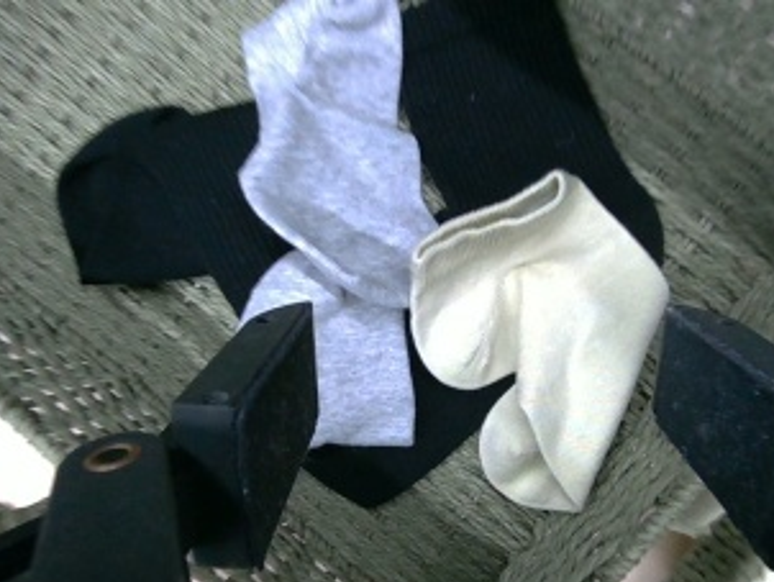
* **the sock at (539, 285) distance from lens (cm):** 21.8
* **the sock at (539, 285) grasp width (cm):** 8.2
